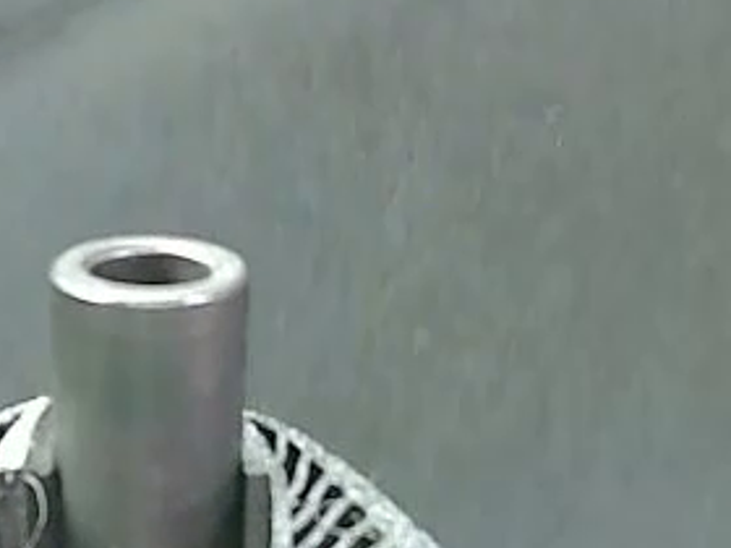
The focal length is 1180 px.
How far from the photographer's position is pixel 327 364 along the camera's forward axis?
1.104 feet

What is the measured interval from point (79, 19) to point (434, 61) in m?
0.13

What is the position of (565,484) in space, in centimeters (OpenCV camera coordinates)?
(5.3, 5.6, 33.3)

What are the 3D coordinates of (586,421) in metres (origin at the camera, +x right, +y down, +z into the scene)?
(0.061, 0.041, 0.347)

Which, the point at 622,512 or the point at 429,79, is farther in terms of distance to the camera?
the point at 429,79

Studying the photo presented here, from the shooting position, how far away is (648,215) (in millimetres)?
405

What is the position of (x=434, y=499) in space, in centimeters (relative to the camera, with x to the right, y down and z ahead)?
(1.8, 5.9, 32.0)

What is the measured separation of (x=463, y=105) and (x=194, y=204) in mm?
109

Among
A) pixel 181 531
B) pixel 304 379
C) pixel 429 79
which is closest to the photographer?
pixel 181 531

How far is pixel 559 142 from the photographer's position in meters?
0.42

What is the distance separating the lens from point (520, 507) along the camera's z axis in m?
0.33

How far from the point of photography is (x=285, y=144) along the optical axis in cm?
38.6

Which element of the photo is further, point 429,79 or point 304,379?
point 429,79

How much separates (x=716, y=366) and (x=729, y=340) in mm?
12

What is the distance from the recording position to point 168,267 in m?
0.13

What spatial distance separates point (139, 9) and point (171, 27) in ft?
0.04

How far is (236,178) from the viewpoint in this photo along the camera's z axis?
1.219ft

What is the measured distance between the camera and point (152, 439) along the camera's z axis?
0.387 feet

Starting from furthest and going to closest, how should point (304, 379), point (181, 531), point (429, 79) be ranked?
point (429, 79), point (304, 379), point (181, 531)

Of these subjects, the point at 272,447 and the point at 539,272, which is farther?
the point at 539,272

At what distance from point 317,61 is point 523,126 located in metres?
0.07

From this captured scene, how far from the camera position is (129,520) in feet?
0.39
